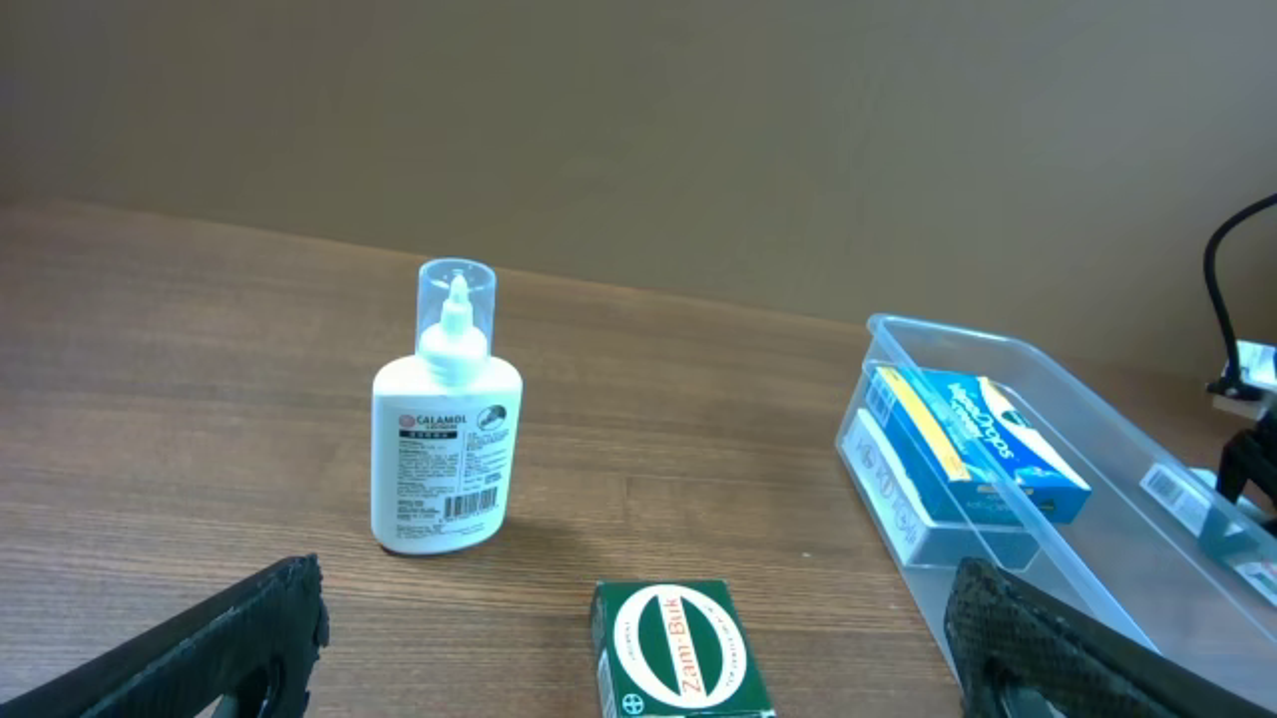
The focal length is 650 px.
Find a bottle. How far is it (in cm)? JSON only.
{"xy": [445, 389], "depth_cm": 26.2}
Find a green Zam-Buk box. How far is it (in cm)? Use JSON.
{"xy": [671, 647], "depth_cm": 26.3}
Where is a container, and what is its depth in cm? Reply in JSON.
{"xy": [1160, 561], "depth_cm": 34.4}
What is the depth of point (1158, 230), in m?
0.65
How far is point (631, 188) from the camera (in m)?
0.58
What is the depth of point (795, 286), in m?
0.65
